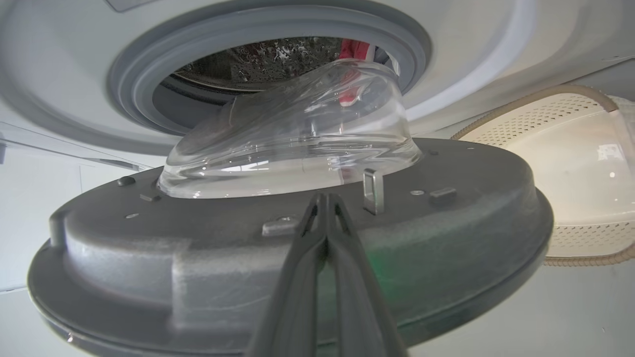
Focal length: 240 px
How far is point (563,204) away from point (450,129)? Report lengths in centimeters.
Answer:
21.7 centimeters
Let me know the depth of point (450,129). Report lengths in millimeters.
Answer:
423 millimeters
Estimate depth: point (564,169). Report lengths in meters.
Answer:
0.374 meters
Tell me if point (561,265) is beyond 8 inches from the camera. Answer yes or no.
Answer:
yes
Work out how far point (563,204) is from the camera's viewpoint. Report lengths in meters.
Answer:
0.380 meters
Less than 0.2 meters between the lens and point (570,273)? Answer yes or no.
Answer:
no
